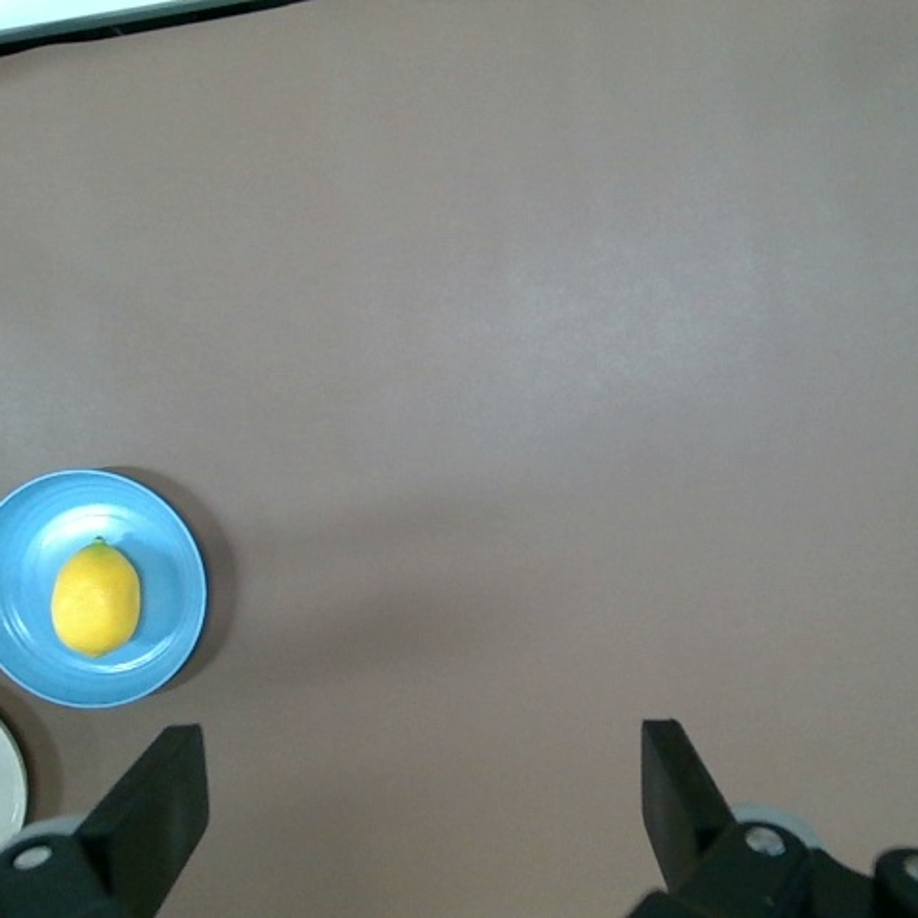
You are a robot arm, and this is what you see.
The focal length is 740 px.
Suppose the arm on whichever side of the frame is closer handles the lemon. Is that the left-side arm?
(A) no
(B) yes
Answer: B
Tapping the lemon on its left edge sends it which way, toward the centre or away from the centre of the image?
(A) away from the centre
(B) toward the centre
Answer: B
Which should you avoid if you want the larger object, the lemon or the blue plate at (60, 511)?
(A) the blue plate
(B) the lemon
Answer: B
Comparing the lemon with the blue plate at (60, 511), is it an error to call the lemon the larger one?
(A) no
(B) yes
Answer: B
Which thirds line could the blue plate at (60, 511) reach without crossing the centre of the frame: left or right?
(A) left
(B) right
Answer: A
